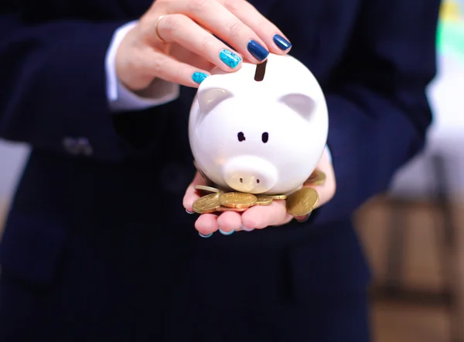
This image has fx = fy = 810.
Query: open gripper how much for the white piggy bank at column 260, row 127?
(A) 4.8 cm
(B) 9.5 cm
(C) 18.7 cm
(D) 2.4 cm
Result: (B)
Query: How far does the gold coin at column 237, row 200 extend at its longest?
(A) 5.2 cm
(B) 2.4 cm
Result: (B)
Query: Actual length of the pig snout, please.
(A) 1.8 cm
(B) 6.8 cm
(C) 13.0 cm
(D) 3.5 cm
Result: (D)
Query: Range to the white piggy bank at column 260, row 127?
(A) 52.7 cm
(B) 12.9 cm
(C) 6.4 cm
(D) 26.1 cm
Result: (A)
